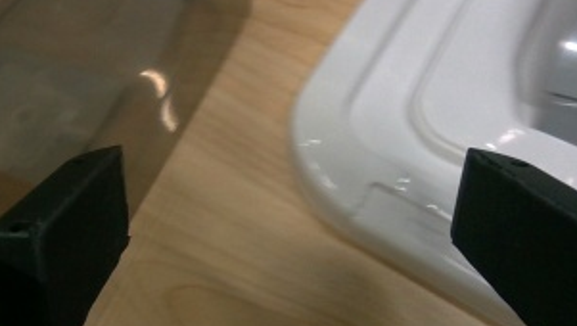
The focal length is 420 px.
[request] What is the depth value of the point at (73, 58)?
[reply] 6.7 inches
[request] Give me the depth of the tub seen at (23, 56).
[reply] 6.8 inches
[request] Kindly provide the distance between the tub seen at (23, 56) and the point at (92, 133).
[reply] 2.3 inches
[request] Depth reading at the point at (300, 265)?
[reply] 5.1 inches
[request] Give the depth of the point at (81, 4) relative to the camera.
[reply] 7.4 inches
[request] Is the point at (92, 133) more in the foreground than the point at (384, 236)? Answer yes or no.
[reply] No
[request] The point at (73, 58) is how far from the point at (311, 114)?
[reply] 4.2 inches
